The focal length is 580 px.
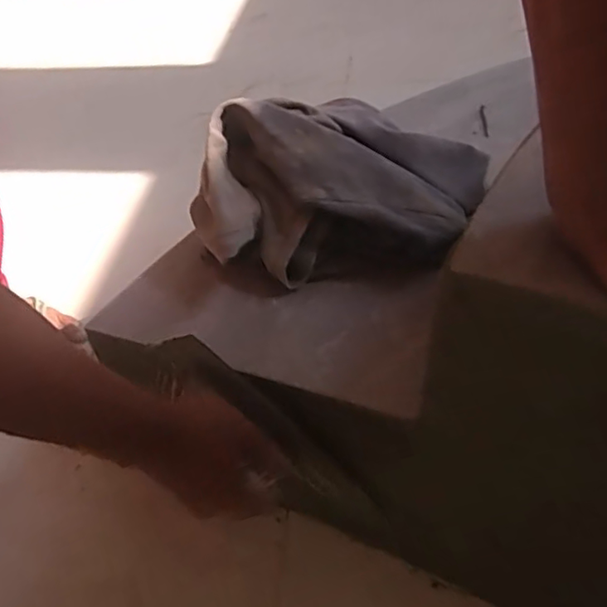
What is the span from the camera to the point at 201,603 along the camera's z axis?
55.8cm

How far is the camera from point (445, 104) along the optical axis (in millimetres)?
847

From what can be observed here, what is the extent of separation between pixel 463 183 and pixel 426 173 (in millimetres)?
47

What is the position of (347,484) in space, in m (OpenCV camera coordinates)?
(0.039, 0.164, 0.523)

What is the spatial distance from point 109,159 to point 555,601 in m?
1.23

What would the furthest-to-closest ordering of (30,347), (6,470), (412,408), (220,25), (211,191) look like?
(220,25) → (6,470) → (211,191) → (412,408) → (30,347)

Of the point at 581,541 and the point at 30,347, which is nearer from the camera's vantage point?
the point at 30,347

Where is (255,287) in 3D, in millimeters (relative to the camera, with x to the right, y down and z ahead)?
(-47, -16, 575)

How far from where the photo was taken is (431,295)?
52.6 centimetres

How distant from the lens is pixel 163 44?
6.108 feet

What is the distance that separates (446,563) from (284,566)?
0.520ft

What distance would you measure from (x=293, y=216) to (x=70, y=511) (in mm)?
404

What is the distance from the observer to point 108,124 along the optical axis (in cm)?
138.0

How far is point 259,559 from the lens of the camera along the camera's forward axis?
0.59m

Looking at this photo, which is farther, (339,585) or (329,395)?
(339,585)

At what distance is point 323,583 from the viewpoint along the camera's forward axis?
1.847 feet

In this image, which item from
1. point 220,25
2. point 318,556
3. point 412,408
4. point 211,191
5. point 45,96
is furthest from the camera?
point 220,25

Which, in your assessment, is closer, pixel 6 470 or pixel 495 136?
pixel 6 470

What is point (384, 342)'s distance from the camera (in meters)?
0.51

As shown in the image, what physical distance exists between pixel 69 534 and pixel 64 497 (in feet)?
0.14

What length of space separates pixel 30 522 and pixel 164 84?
1.14m

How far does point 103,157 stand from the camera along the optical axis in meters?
1.35

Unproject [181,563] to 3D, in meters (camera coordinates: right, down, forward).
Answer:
(-0.124, 0.263, 0.586)
